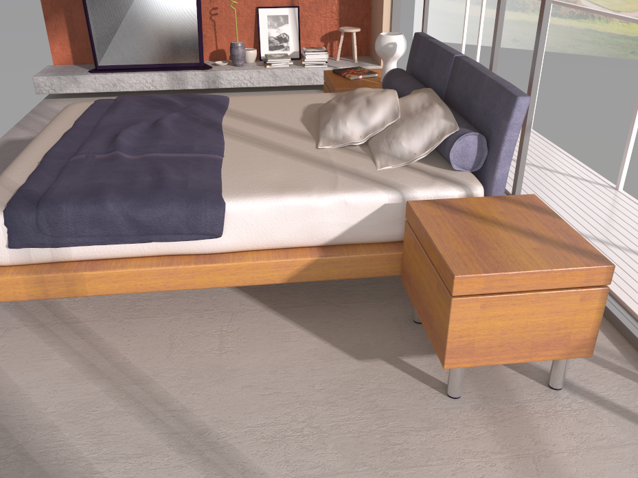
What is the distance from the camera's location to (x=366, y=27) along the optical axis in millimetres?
6839

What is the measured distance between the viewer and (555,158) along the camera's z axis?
4.44m

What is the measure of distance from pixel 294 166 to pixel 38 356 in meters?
1.40

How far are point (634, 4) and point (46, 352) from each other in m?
21.8

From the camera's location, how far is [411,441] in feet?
6.91

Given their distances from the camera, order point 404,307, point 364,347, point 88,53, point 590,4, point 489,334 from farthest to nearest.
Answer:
point 590,4 → point 88,53 → point 404,307 → point 364,347 → point 489,334

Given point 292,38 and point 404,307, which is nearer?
point 404,307

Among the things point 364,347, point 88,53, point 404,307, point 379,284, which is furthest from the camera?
point 88,53

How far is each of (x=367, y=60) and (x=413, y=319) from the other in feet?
15.2

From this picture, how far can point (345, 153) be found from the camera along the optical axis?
307cm

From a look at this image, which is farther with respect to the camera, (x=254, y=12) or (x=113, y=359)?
(x=254, y=12)

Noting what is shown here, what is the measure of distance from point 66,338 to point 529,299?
1913mm

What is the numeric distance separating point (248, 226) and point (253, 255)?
0.13m

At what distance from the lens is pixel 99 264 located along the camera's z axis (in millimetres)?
2595

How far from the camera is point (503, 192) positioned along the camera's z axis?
9.17 feet

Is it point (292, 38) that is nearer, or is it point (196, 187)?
point (196, 187)

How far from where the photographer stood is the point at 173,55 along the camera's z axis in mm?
6253

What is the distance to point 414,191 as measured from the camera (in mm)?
2655

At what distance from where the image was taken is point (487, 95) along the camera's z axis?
9.42ft

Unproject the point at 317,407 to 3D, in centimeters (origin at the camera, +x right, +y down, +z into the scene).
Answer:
(-1, 63, 225)

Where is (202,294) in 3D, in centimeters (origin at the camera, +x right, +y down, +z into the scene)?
(-57, 27, 296)

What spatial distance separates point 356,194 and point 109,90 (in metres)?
4.48

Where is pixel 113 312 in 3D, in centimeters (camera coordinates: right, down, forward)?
(-95, 34, 282)
